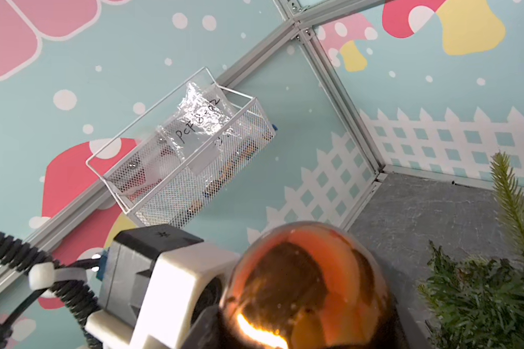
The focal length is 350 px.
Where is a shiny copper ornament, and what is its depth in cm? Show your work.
Position in the image: (305, 303)
Edges: (226, 339), (391, 316)
Size in pixels = sqrt((391 - 226)^2 + (339 - 316)^2) = 167 px
Physical size: about 3.9 cm
Distance from the camera = focal length * physical size / size in pixels = 350 * 3.9 / 167 = 8.2 cm
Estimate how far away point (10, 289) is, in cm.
53.2
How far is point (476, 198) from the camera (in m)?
0.711
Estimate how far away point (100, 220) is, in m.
0.596
